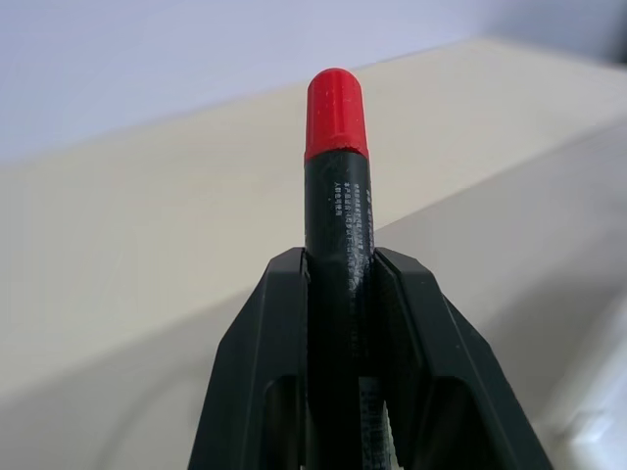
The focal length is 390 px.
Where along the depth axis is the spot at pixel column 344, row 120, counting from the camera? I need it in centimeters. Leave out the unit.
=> 10.3
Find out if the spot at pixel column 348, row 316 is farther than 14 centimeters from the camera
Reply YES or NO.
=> NO.
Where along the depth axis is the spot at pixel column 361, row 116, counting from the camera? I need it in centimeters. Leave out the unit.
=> 10.9
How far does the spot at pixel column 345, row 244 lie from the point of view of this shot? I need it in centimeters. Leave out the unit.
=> 8.7
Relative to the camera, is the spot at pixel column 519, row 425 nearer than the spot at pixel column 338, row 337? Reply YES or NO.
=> YES.
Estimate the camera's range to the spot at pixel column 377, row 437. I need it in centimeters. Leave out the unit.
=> 7.2
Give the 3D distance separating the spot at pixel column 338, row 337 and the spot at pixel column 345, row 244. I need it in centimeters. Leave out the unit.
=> 2.1
